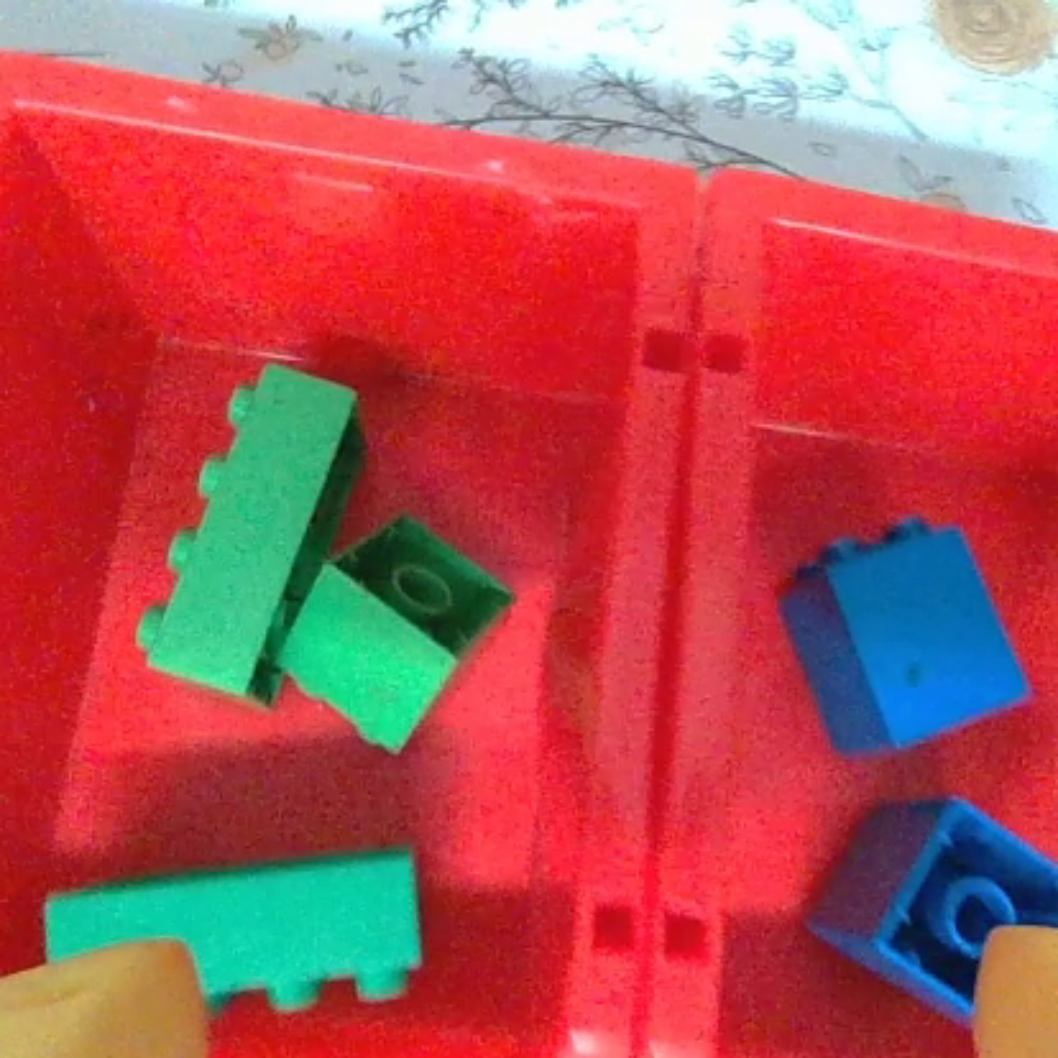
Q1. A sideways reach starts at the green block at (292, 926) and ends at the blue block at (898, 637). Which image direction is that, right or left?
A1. right

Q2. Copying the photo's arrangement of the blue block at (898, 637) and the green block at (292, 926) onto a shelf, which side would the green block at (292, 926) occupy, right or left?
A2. left

